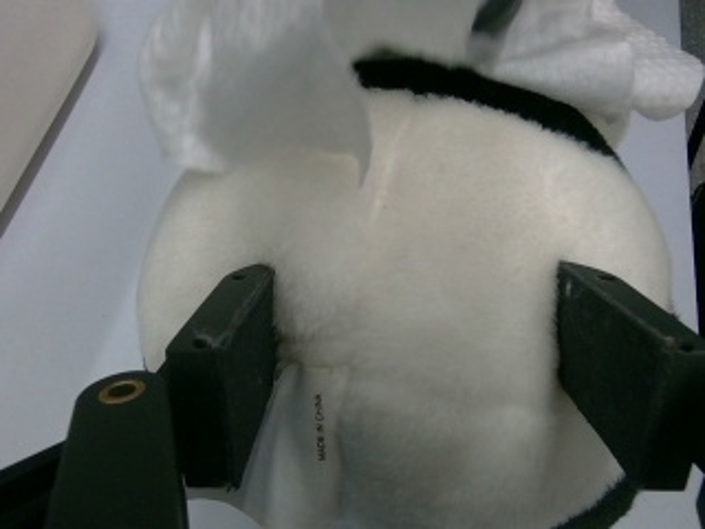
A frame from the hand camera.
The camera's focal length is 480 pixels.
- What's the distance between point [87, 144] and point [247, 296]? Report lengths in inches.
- approximately 9.7 inches
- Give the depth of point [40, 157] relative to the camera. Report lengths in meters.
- approximately 0.277 meters
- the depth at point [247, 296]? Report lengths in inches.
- approximately 3.3 inches
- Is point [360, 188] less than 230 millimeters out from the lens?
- yes
